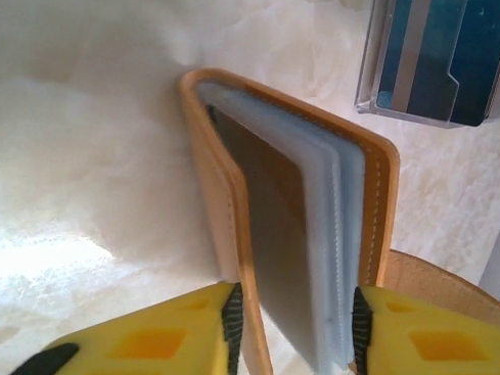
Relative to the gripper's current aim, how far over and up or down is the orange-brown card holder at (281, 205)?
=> left by 0.004 m and up by 0.016 m
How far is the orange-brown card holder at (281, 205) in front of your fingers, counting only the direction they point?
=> 0.018 m
